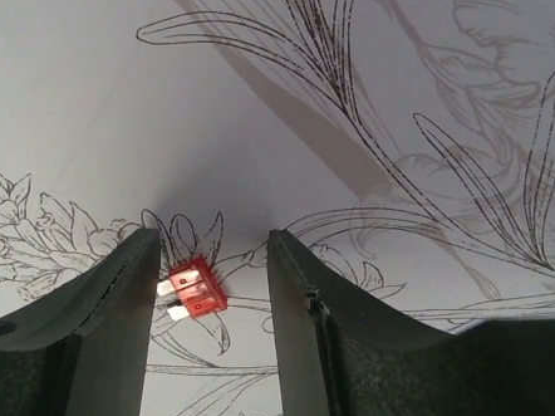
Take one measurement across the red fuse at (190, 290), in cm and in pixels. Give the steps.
True size ≈ 1.8 cm
Endpoints: (178, 268), (203, 315)
Apparent size = √((203 − 178)² + (315 − 268)²) = 53 px
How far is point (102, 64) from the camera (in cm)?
13.6
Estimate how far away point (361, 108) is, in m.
0.142
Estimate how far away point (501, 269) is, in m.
0.160
